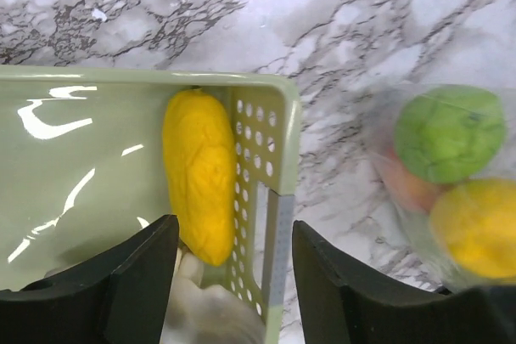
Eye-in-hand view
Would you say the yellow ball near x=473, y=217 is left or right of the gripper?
Right
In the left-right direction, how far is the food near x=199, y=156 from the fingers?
Left: 0.9 in
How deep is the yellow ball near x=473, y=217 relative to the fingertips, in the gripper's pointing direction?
About 1.7 in
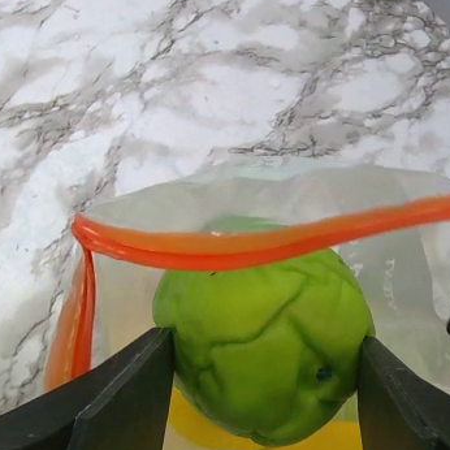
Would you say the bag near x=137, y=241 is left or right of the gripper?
Left
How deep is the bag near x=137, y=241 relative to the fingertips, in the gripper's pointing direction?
About 0.6 in
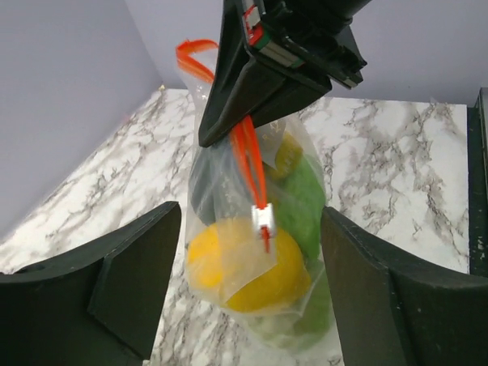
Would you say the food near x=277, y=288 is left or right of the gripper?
Right
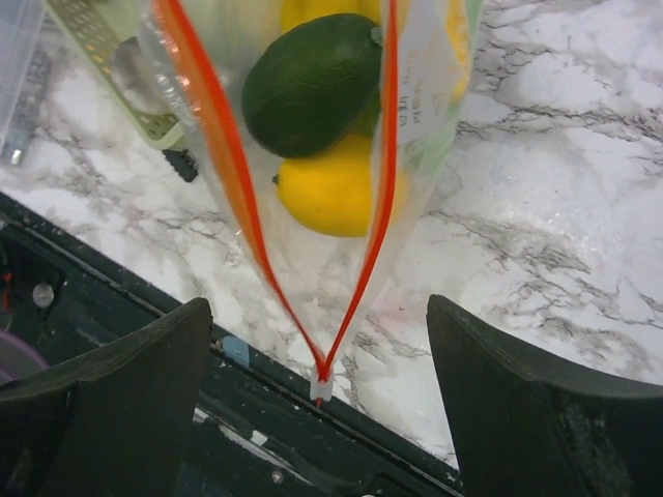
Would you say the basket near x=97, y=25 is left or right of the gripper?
Left
